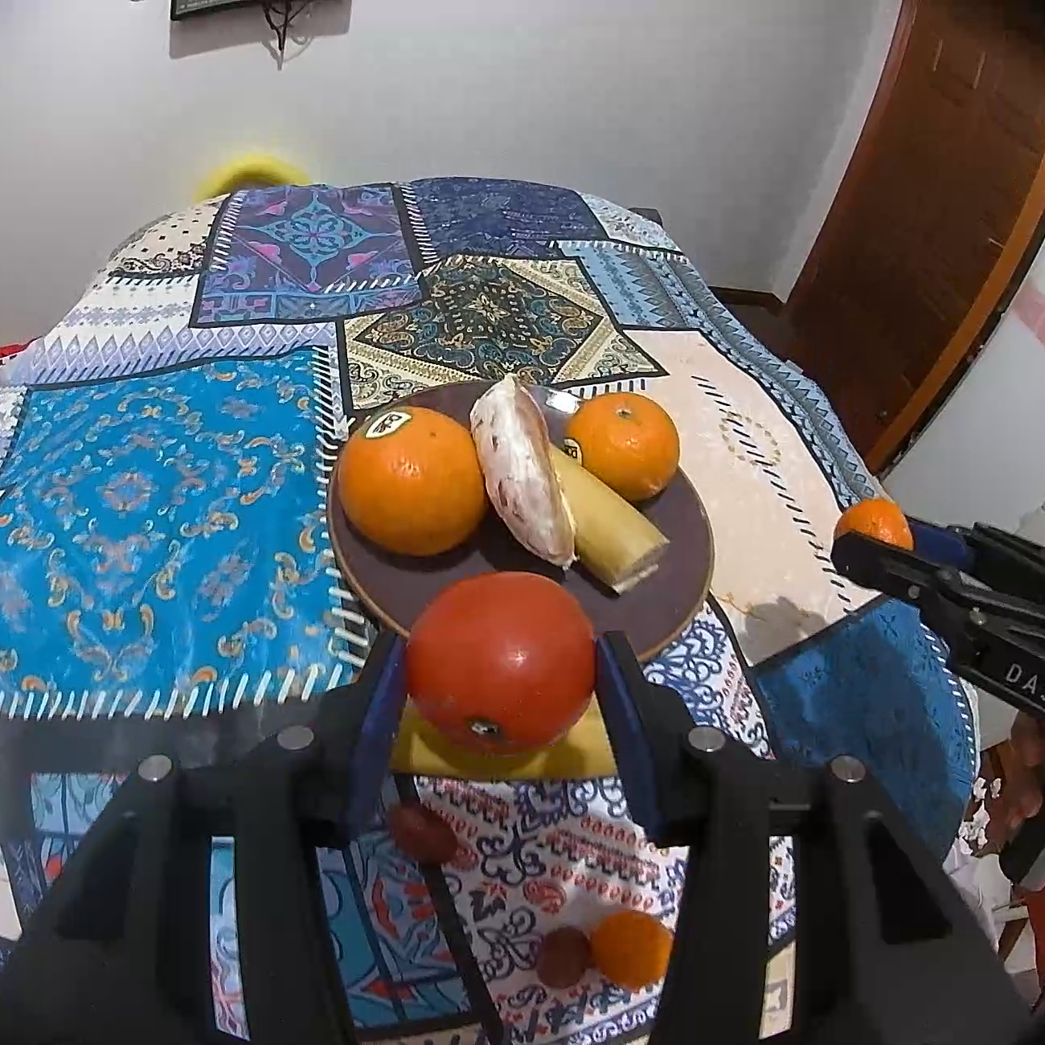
width of the orange located at (411, 484)?
a. 6 centimeters b. 1 centimeter c. 2 centimeters d. 3 centimeters

a

For the log: distance between the brown plate located at (397, 585) and the red tomato located at (500, 647)?
a. 11 centimeters b. 7 centimeters c. 17 centimeters

a

